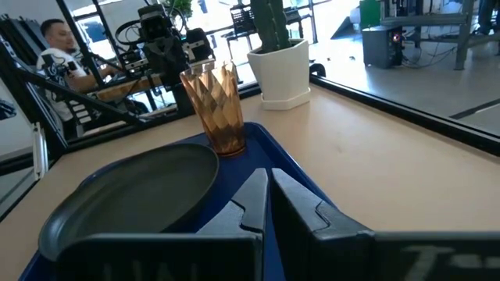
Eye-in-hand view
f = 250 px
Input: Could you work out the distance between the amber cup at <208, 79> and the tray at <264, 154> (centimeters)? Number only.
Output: 16.1
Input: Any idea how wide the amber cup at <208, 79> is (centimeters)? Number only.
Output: 7.8
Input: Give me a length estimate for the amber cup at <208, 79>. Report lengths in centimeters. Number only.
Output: 16.3
